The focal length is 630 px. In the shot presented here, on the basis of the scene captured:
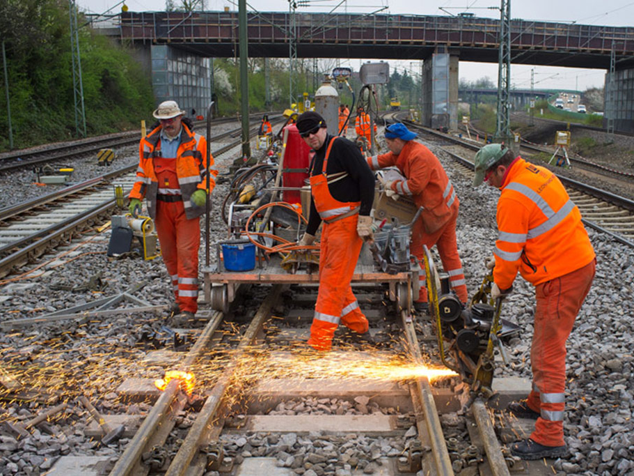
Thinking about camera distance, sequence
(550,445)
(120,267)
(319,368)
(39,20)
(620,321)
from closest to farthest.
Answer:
(550,445) < (319,368) < (620,321) < (120,267) < (39,20)

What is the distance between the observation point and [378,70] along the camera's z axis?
9287 mm

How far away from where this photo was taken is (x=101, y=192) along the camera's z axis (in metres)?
13.4

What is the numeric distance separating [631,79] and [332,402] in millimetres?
48069

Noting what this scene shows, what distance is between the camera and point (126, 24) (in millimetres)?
43404

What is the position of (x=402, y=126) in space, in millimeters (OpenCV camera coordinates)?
(825, -1073, 6089)

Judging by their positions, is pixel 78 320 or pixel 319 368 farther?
pixel 78 320

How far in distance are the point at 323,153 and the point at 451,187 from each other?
1.78 metres

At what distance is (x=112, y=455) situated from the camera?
3.66 meters

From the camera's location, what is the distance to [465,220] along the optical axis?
11064 mm

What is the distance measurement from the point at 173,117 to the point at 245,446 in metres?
3.24

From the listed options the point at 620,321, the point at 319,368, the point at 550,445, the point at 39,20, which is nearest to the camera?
the point at 550,445

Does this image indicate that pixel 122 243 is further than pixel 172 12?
No

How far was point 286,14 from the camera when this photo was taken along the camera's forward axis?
141ft

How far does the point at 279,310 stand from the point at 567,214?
3276 mm

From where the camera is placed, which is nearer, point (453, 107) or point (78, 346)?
point (78, 346)

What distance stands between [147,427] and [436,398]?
6.18 ft

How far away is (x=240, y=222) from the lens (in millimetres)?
6846

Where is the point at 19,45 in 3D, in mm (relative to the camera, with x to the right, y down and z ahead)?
(-13101, -8450, 27997)

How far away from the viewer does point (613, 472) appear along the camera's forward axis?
3.50m

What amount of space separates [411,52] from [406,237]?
4494cm

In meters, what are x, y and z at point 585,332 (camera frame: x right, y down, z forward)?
(2.37, 0.83, 5.55)

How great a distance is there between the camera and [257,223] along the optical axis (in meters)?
6.93
